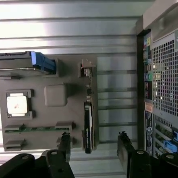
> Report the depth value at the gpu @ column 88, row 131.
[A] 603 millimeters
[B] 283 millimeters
B
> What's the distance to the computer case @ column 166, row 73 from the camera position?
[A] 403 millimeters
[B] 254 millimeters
B
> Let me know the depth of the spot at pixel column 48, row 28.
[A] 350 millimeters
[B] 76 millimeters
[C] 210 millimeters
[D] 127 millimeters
A
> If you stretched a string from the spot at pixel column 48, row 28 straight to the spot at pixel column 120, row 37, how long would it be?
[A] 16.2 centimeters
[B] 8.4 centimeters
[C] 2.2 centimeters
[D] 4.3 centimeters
A
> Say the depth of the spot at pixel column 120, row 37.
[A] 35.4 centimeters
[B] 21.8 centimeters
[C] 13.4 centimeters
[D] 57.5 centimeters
A
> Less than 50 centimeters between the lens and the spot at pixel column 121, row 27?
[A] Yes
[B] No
A
